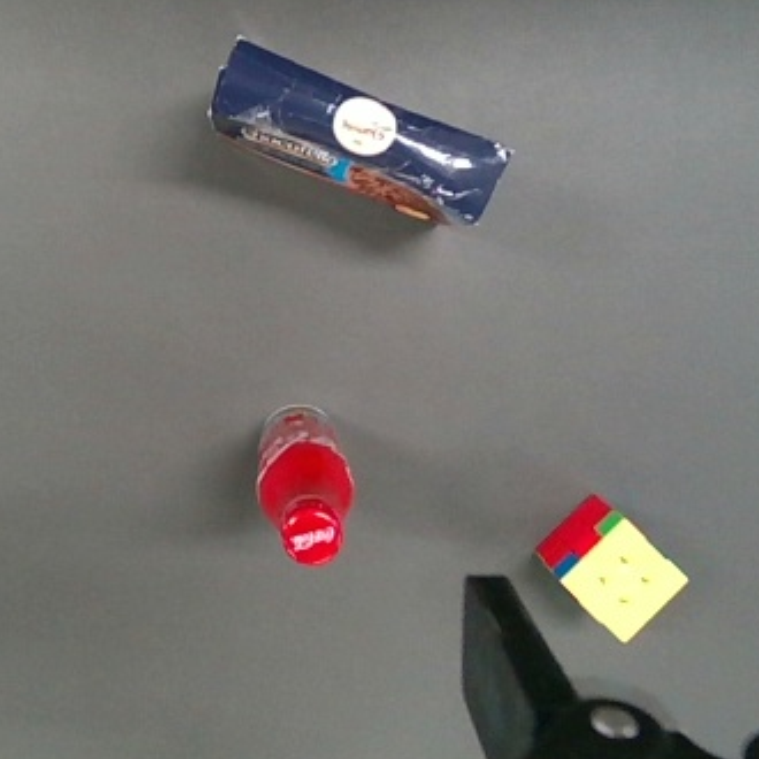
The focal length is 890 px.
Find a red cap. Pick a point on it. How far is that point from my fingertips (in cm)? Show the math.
Where the fingertips would meet: pixel (194, 593), depth ≈ 15.5 cm
Red cap: pixel (309, 527), depth ≈ 40.7 cm
Forward = object depth − fingertip depth = 40.7 − 15.5 = 25.2 cm
Right of the fingertips ≈ 3.7 cm
Down from the fingertips ≈ 5.7 cm
Straight-line distance = √(forward² + right² + down²) = √(25.2² + 3.7² + 5.7²) = 26.1 cm
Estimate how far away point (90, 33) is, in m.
0.577
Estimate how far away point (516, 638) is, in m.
0.112
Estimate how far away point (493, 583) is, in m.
0.130
